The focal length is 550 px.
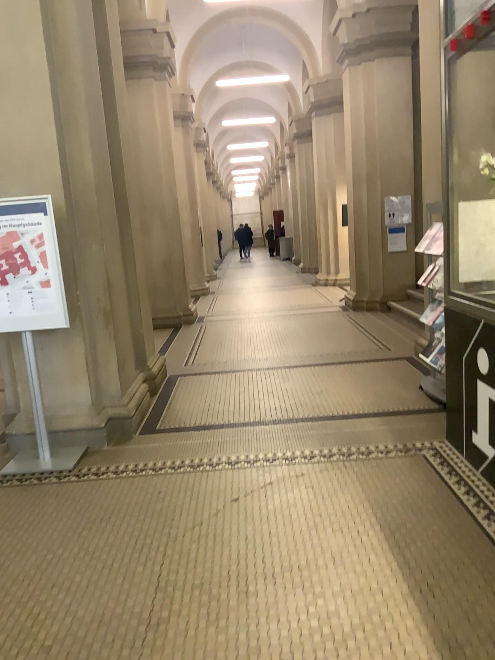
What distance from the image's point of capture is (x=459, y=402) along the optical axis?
3447 millimetres

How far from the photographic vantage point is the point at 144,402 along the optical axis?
15.1ft

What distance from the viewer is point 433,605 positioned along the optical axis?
2.13m

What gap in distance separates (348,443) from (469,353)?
106 centimetres

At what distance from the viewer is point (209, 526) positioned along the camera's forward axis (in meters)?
2.85

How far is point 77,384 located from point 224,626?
240 centimetres

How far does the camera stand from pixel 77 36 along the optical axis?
3.96 metres

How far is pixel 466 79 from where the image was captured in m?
4.20

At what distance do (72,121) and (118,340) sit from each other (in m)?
1.66

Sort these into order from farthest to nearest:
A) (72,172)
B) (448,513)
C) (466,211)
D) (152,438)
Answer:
(152,438)
(72,172)
(466,211)
(448,513)

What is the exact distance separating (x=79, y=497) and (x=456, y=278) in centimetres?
271

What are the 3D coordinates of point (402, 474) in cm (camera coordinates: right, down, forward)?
(93, 90, 326)

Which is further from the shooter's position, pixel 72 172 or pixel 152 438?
pixel 152 438

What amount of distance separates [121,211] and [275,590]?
3085mm

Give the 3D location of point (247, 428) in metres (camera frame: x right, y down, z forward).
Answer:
(0.01, 0.82, 4.27)

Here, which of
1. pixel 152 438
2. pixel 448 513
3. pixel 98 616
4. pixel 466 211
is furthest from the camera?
pixel 152 438

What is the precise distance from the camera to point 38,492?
11.1ft

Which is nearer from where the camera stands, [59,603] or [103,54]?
[59,603]

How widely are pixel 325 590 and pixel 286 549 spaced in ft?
1.14

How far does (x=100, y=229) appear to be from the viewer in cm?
409

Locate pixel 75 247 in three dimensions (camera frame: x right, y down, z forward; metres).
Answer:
(-1.24, -0.54, 3.94)

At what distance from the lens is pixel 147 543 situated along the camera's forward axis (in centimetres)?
272

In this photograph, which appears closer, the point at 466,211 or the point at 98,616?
the point at 98,616
